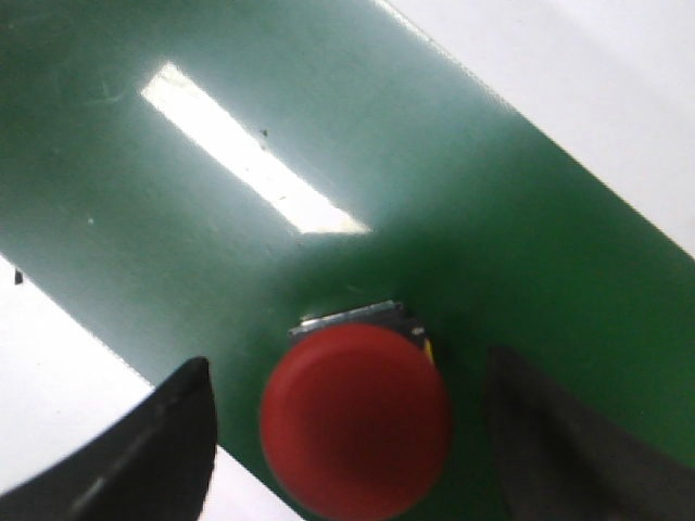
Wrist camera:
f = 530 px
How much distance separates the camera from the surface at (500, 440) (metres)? 0.105 m
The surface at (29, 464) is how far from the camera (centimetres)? 25.3 cm
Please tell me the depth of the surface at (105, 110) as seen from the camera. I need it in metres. 0.184 m
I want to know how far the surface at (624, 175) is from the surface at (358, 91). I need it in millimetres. 143 mm
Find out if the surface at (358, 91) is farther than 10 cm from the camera yes
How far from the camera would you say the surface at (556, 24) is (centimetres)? 25.0 cm
